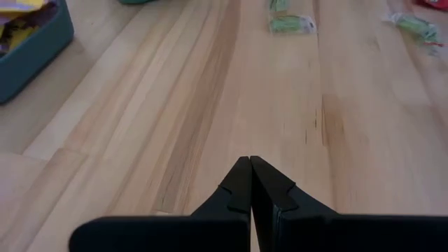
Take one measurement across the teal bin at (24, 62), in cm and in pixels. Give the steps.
Actual span ~ 3.0 cm
Opposite edges: (23, 43), (45, 65)
Apparent span = sqrt((45 - 23)**2 + (65 - 43)**2) = 31 px
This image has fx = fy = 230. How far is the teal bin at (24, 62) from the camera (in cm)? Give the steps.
Distance from the camera = focal length * actual span / apparent span = 230 * 3.0 / 31 = 22.3 cm
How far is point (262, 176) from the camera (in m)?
0.082
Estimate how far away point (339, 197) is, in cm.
18.9
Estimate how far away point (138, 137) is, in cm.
20.1
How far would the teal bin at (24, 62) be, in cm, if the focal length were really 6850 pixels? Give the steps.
Distance from the camera = focal length * actual span / apparent span = 6850 * 3.0 / 31 = 662.9 cm
